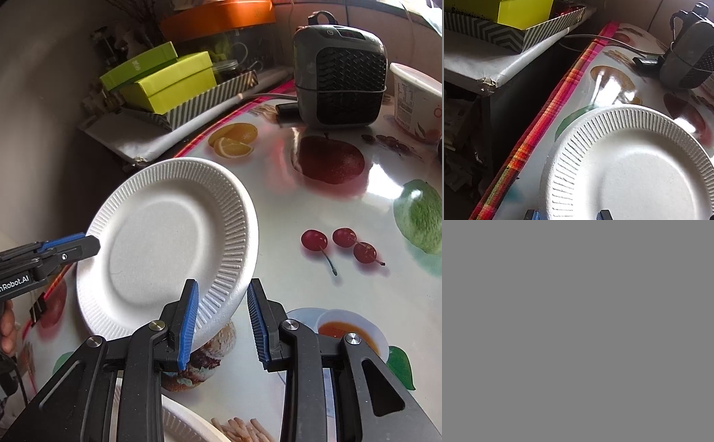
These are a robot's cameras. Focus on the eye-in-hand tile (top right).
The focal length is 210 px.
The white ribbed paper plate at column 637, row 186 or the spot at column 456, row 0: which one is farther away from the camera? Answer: The spot at column 456, row 0, it's more distant.
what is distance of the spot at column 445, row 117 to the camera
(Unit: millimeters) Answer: Around 421 mm.
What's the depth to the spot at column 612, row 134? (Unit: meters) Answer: 0.165 m, roughly.
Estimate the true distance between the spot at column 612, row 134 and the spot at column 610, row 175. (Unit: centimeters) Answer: My estimate is 3.3 cm.
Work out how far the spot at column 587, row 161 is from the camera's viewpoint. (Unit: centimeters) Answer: The depth is 14.5 cm.
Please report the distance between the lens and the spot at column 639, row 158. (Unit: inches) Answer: Somewhere near 6.6 in.
